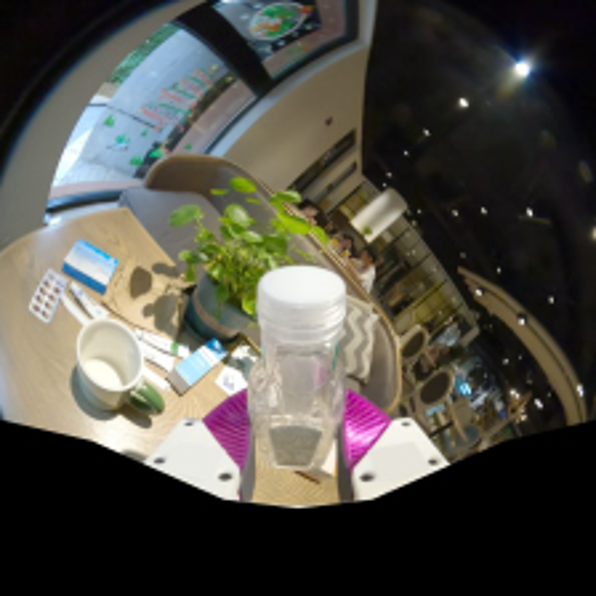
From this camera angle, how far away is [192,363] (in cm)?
31.9

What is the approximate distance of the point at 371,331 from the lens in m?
1.31

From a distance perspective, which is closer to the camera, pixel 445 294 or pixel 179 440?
pixel 179 440

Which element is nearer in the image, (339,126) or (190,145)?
(190,145)

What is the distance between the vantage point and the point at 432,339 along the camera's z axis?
19.319 feet

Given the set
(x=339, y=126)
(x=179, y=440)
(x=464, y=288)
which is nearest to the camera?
(x=179, y=440)

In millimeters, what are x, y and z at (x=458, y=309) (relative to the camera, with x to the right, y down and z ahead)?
(4587, 364, 5486)

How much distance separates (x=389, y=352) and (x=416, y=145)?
3230 millimetres

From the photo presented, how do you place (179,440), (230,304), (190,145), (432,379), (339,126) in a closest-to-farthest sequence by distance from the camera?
(179,440) → (230,304) → (190,145) → (432,379) → (339,126)

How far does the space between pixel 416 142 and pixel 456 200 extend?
123.9cm

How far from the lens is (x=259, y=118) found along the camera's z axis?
1252mm

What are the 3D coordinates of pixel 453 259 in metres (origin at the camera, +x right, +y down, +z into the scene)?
(4.202, -1.024, 5.219)

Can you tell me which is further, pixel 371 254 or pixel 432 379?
pixel 371 254

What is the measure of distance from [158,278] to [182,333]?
11.0cm

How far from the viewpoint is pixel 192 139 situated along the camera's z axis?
113.5 centimetres

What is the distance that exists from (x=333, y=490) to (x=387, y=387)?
0.91 meters

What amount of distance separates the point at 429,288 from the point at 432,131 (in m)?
4.46

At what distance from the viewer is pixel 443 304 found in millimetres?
5625

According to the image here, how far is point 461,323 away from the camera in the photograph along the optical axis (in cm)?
550.2

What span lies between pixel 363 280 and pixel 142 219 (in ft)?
7.71

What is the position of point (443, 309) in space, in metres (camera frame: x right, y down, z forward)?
(4.075, 0.359, 5.648)

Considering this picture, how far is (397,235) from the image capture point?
18.197 ft

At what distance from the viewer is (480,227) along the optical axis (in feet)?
9.60
